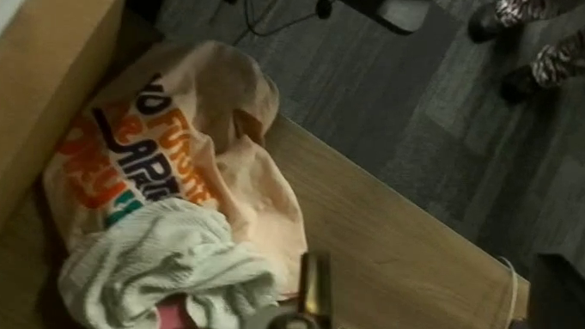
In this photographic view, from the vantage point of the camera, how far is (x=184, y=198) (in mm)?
759

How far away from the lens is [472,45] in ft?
6.242

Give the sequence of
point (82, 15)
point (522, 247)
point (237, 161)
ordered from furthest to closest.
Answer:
1. point (522, 247)
2. point (237, 161)
3. point (82, 15)

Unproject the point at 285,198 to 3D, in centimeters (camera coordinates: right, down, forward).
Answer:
(-0.9, 4.5, 83.2)

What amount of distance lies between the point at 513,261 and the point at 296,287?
1208 millimetres

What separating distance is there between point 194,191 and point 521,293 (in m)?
0.541

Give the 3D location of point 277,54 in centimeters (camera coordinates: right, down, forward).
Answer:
(-3.7, -28.8, 168.1)

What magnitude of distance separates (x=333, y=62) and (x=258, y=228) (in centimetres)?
99.4

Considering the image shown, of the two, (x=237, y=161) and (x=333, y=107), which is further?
(x=333, y=107)

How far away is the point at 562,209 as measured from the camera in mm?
1934

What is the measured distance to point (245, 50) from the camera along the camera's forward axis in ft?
5.416

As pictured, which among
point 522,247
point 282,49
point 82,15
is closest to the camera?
point 82,15

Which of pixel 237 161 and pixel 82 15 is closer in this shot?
pixel 82 15

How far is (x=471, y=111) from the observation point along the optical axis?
1.871m

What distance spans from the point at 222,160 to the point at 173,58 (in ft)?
0.449

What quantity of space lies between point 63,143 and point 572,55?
1.542 meters

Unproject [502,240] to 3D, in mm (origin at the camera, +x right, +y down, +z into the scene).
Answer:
(626, 227, 1841)

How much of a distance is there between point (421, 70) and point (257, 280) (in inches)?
47.77

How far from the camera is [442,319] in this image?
0.909m

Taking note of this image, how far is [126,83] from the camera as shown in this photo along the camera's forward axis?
77.4cm

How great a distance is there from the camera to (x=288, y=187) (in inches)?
32.83

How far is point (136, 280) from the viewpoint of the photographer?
2.286 feet
